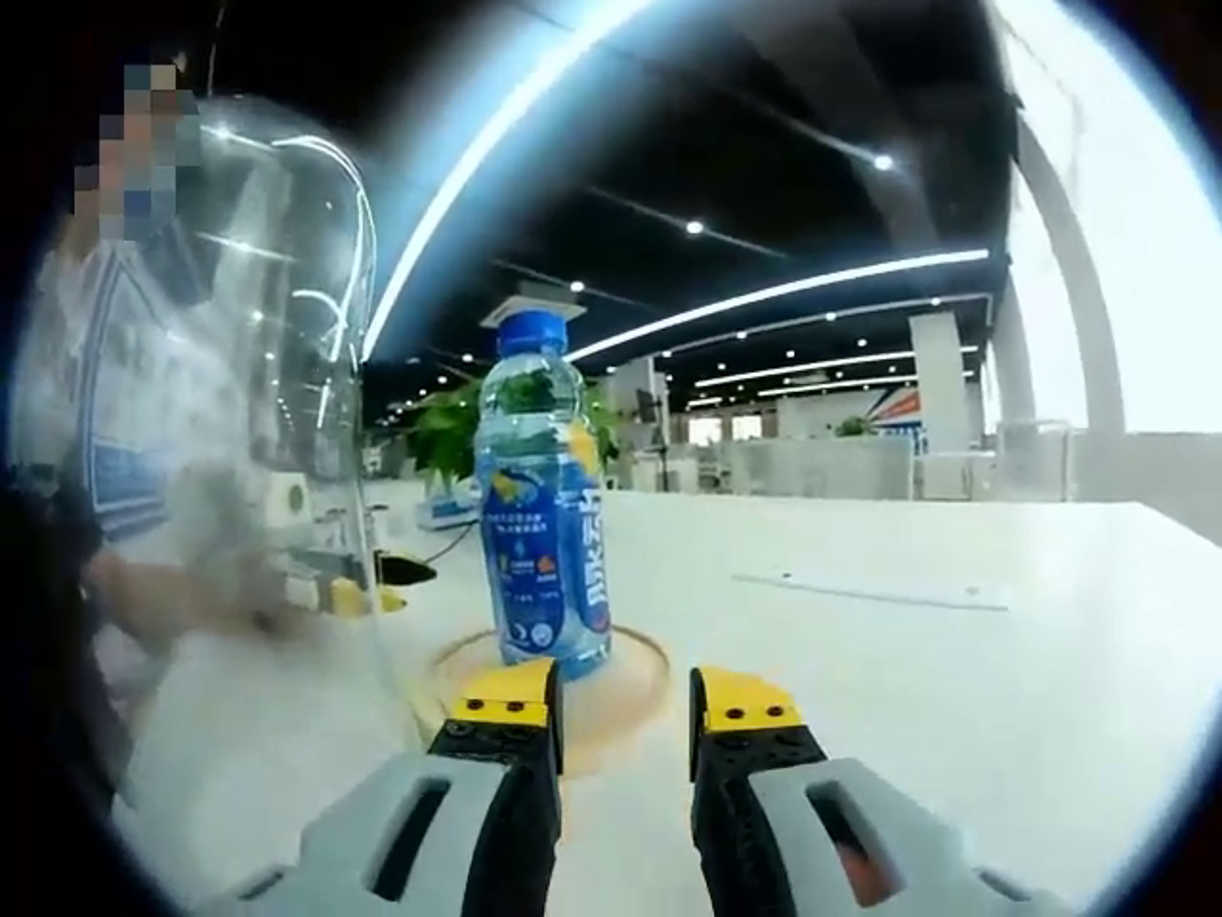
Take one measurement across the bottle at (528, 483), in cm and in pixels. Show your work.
Actual size ≈ 6.4 cm
Edges: (480, 487), (600, 479)
Size in the image = sqrt((600 - 480)^2 + (487 - 479)^2) = 120 px
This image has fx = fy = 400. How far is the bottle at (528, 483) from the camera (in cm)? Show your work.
Depth = focal length * actual size / size in the image = 400 * 6.4 / 120 = 21.3 cm
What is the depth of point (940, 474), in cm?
246.5
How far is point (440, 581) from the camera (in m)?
0.437
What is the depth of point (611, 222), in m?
2.670
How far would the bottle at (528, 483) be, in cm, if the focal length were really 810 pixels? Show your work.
Depth = focal length * actual size / size in the image = 810 * 6.4 / 120 = 43.2 cm
